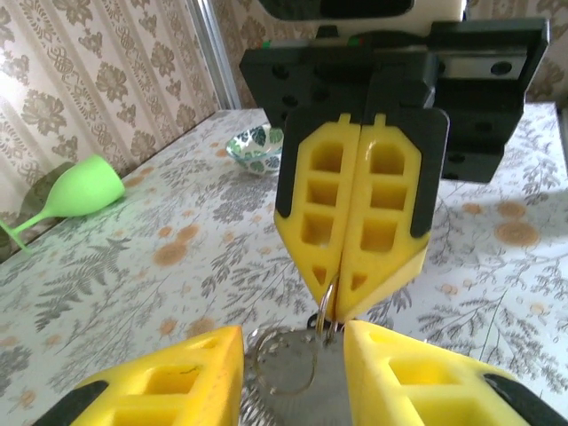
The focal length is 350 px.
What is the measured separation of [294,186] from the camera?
116 millimetres

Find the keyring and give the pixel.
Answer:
(321, 320)

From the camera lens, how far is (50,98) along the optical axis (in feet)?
1.848

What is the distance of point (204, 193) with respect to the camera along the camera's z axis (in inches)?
21.92

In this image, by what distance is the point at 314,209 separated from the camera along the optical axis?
4.46 inches

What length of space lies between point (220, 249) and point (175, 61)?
21.39 inches

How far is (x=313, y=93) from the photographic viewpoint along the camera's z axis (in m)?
0.131

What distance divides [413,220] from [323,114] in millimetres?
46

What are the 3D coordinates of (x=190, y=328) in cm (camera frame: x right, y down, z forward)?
(-9.7, 11.5, 34.4)

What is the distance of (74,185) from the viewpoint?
535 millimetres

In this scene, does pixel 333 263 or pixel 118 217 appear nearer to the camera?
pixel 333 263

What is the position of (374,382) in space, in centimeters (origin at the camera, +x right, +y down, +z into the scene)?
(1.6, 3.1, 6.3)

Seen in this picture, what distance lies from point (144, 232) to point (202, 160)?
0.695ft

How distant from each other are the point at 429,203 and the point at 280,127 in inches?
3.19

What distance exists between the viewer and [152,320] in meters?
0.362

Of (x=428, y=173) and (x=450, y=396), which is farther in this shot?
(x=428, y=173)

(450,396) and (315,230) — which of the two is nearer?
(450,396)

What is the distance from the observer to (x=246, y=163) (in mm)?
523
